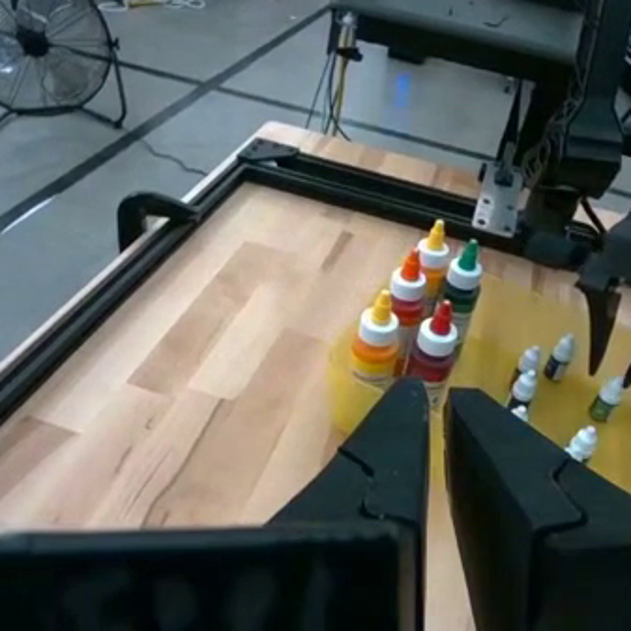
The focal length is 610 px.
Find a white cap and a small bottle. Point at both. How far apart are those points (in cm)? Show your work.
White cap: at (583, 442), depth ≈ 45.2 cm
Small bottle: at (375, 343), depth ≈ 42.8 cm
Gap in the image plane ≈ 17.2 cm
Depth gap = 45.2 - 42.8 = 2.4 cm
Straight-line distance = √(gap in the image plane² + depth gap²) = √(17.2² + 2.4²) = 17.4 cm
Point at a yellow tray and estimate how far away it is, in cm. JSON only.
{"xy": [521, 321], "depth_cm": 57.2}
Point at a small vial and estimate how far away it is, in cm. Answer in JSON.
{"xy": [609, 397], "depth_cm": 50.7}
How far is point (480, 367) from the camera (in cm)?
55.3
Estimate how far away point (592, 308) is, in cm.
49.3
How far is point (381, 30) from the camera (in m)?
0.96
